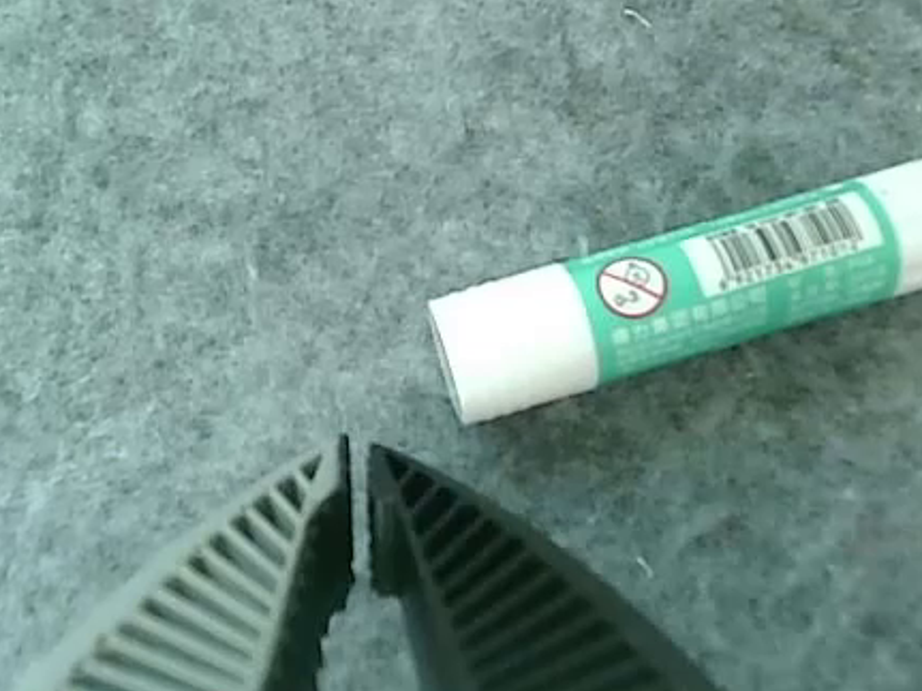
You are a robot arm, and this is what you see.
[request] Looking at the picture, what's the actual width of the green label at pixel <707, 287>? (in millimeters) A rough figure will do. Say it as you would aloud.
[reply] eighteen millimetres
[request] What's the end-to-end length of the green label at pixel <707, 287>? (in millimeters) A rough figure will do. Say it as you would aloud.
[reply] forty-six millimetres
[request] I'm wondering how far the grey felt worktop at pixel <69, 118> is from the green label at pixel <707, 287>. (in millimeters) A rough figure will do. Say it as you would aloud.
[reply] one hundred ten millimetres
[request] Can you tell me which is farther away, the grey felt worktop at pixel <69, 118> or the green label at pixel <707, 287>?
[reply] the grey felt worktop
